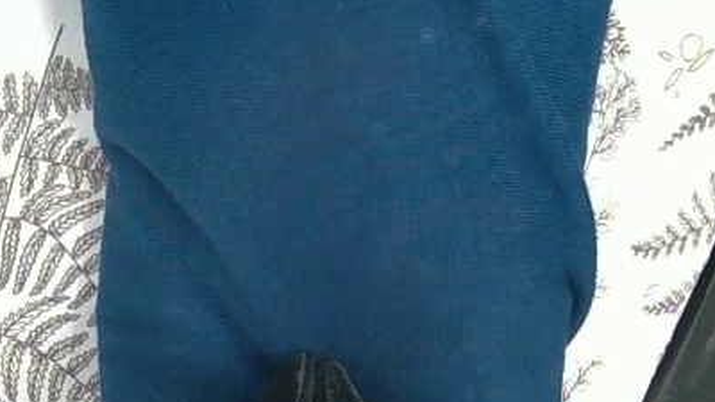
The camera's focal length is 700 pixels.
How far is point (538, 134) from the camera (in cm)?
12.7
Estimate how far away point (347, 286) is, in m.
0.132
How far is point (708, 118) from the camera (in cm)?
19.6
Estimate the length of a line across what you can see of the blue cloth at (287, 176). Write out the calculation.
True span ≈ 8.9 cm
Opposite edges: (109, 176), (581, 176)
Span in the image = 581 - 109 = 472 px
